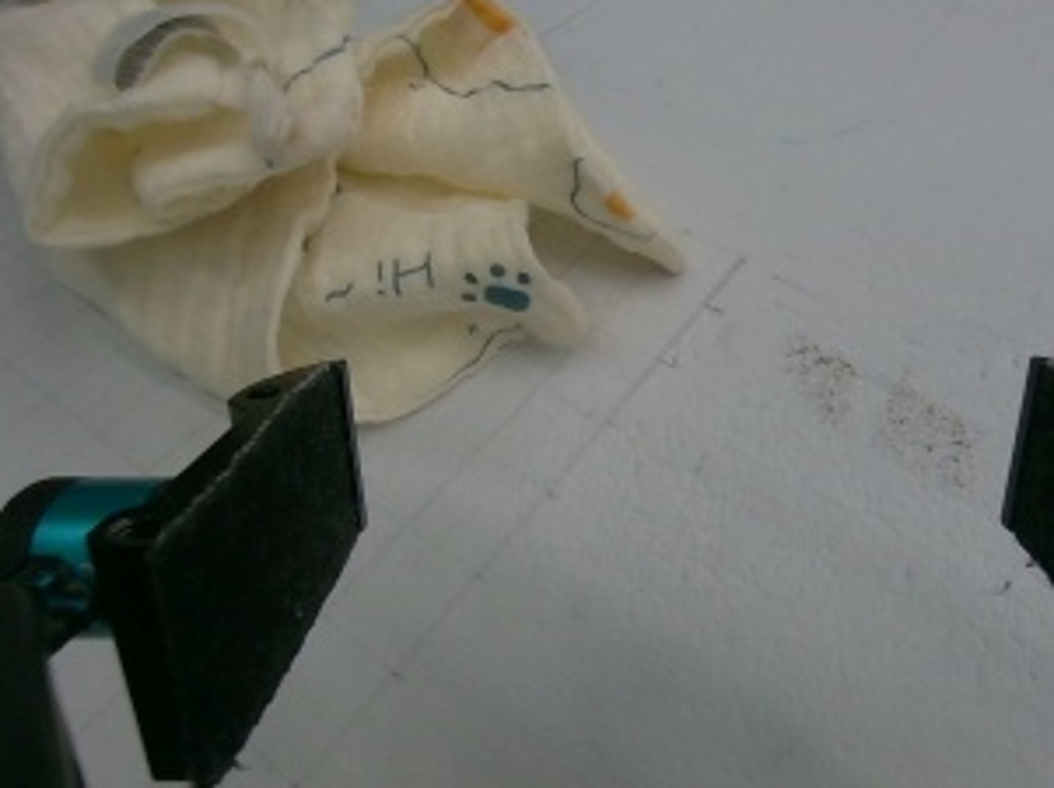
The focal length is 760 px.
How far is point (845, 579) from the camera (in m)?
0.154
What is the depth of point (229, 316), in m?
0.181
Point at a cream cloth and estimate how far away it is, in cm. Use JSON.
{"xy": [295, 194], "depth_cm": 18.7}
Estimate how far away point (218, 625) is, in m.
0.068
